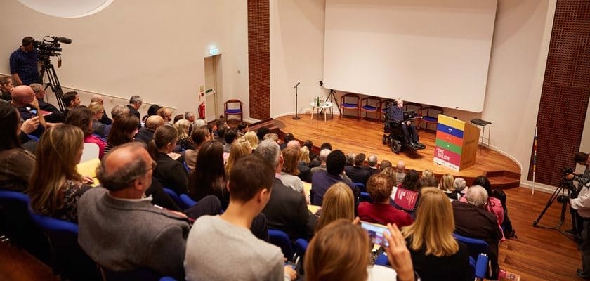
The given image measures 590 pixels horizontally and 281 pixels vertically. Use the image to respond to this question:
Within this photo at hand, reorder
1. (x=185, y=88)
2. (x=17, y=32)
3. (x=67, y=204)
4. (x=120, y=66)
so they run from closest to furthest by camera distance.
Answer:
(x=67, y=204), (x=17, y=32), (x=120, y=66), (x=185, y=88)

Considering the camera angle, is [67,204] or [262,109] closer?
[67,204]

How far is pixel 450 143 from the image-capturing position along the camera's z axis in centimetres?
784

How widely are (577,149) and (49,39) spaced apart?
8.56 meters

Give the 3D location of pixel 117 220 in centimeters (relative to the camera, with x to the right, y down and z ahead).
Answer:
(-71, 32, 180)

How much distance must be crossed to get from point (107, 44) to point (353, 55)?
5500 mm

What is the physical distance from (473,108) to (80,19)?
7.58 m

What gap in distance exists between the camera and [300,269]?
8.36 ft

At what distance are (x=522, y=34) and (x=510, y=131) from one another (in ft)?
6.00

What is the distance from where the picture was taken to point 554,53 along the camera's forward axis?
283 inches

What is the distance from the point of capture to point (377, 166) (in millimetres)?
8102

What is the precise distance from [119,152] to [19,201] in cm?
97

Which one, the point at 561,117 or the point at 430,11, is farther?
the point at 430,11

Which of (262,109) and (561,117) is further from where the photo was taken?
(262,109)

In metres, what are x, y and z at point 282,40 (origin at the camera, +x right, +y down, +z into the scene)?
(-0.30, -2.43, 10.91)

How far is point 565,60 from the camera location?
7.13m

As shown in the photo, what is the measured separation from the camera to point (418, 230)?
251 centimetres

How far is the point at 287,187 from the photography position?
3062 millimetres

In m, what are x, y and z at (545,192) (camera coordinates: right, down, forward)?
(4.27, 0.88, 7.68)

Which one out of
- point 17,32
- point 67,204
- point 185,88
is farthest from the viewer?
point 185,88

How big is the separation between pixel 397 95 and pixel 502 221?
5829 mm

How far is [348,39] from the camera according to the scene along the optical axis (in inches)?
422

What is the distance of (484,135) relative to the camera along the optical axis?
9328 millimetres
